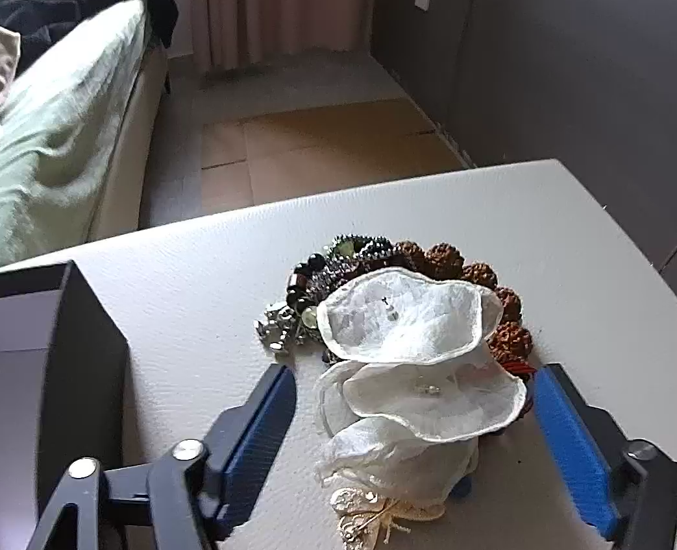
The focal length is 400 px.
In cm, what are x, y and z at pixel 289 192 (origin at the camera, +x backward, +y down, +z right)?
(-93.2, -19.4, -11.9)

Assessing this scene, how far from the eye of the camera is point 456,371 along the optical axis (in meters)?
0.12

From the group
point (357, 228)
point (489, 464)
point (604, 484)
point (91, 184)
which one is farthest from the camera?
point (91, 184)

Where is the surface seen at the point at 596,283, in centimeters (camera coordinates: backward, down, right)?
(-19.3, 0.6, 14.6)

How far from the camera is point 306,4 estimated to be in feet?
4.06

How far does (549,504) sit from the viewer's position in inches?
4.94

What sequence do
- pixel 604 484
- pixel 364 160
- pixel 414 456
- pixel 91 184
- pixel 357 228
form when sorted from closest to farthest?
pixel 604 484 → pixel 414 456 → pixel 357 228 → pixel 91 184 → pixel 364 160

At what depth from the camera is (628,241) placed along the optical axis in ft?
0.69

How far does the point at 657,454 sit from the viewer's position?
5.6cm

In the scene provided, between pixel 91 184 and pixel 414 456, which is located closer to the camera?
pixel 414 456

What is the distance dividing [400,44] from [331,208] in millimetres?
1255

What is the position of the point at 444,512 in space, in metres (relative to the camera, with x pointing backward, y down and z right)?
(-0.129, 0.091, 0.036)

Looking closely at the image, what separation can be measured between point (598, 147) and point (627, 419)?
604mm

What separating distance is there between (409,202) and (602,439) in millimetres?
189

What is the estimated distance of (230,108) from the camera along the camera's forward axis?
120.6 cm

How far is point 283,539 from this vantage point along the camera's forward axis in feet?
0.41

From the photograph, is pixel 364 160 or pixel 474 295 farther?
pixel 364 160

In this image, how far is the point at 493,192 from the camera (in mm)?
242

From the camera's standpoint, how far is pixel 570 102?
597mm

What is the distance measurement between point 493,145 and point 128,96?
2.778ft

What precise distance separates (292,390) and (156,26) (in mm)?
1232

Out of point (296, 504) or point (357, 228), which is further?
point (357, 228)
